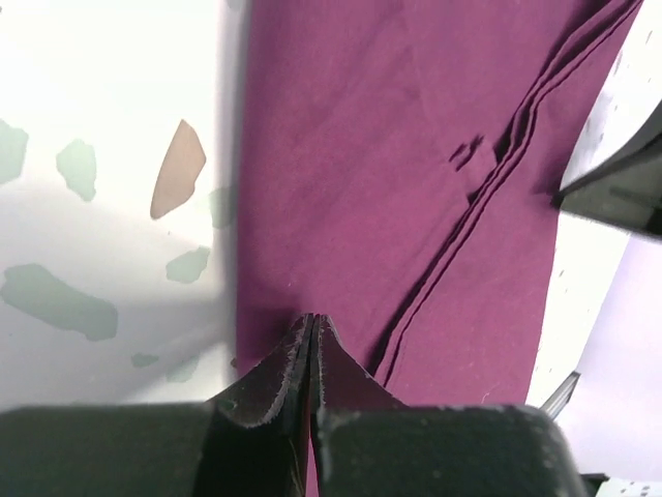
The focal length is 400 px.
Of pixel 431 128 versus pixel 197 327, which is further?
pixel 431 128

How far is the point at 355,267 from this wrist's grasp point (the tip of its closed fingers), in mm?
29

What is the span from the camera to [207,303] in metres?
0.13

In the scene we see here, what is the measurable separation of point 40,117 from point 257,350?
0.324 ft

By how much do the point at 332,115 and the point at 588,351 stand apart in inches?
35.14

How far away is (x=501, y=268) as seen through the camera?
0.25 metres

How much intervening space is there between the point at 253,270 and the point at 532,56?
189mm

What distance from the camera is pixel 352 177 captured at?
14.4cm

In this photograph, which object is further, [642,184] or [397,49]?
[642,184]

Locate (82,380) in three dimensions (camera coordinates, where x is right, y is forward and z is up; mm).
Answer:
(-71, 111, -36)

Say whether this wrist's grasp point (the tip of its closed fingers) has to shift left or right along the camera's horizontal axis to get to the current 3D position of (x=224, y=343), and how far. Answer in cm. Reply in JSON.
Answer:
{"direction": "left", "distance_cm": 3.2}

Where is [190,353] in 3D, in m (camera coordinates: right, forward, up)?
(-0.049, 0.134, -0.034)

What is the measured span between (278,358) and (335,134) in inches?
2.92

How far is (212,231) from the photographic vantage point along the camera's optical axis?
0.408 feet

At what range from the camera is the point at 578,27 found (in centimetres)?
23.2

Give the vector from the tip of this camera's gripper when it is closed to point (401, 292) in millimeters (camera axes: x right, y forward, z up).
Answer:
(39, 47, 5)

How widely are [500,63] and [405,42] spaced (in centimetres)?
7.9

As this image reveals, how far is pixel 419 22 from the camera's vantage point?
0.474 feet

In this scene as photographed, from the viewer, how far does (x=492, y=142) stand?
214 millimetres

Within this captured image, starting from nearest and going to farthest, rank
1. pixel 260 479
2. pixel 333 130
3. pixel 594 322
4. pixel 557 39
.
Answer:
pixel 260 479 < pixel 333 130 < pixel 557 39 < pixel 594 322

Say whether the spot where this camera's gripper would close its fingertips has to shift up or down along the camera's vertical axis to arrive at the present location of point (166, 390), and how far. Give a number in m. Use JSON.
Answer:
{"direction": "down", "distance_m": 0.022}

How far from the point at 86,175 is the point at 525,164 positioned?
22.0 centimetres

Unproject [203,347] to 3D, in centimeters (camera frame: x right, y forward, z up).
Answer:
(-4.6, 13.7, -3.3)

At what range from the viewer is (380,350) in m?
0.20

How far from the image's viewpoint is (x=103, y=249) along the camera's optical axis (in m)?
0.10

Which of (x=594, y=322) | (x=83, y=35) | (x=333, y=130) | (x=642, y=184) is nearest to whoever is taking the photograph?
(x=83, y=35)
